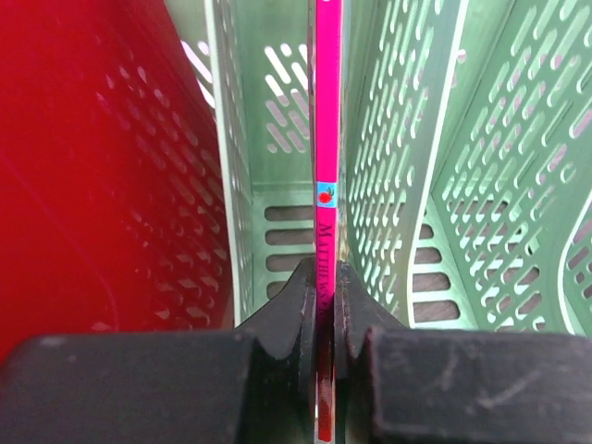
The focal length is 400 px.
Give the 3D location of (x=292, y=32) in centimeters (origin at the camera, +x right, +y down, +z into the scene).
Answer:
(-0.1, -11.2, 23.7)

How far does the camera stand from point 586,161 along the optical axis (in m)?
0.17

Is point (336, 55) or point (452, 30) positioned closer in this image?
point (336, 55)

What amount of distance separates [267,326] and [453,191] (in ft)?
0.85

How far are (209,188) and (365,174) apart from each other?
0.11 m

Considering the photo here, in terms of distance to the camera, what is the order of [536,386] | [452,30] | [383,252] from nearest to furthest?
[536,386] < [452,30] < [383,252]

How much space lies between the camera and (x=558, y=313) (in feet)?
0.63

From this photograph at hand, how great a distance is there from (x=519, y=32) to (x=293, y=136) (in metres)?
0.16

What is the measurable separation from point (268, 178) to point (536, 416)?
0.31m

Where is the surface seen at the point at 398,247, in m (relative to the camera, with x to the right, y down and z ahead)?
(0.051, 0.013, 0.195)

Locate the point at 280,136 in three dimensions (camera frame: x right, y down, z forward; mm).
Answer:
(-11, -63, 299)

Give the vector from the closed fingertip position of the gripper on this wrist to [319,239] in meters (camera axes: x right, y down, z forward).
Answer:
(-0.004, -0.014, -0.045)

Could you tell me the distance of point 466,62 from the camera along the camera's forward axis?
251mm

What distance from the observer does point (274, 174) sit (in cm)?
33.0

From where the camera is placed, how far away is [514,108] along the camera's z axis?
0.739ft

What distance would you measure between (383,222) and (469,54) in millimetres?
127

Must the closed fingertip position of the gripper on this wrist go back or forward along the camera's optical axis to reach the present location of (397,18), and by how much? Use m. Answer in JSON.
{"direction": "forward", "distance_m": 0.035}

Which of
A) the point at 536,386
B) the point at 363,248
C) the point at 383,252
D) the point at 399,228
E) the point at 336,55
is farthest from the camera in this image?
the point at 363,248

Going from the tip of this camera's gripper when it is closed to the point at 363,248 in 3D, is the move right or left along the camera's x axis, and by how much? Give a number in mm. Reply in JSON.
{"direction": "right", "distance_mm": 36}

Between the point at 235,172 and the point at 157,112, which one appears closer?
the point at 235,172

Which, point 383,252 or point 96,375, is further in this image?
point 383,252

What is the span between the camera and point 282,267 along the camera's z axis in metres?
0.30

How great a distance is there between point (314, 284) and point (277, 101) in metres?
0.18

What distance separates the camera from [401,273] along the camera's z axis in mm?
192

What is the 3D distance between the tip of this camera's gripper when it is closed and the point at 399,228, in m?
0.06

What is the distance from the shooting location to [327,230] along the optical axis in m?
0.10

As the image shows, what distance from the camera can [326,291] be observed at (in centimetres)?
10.9
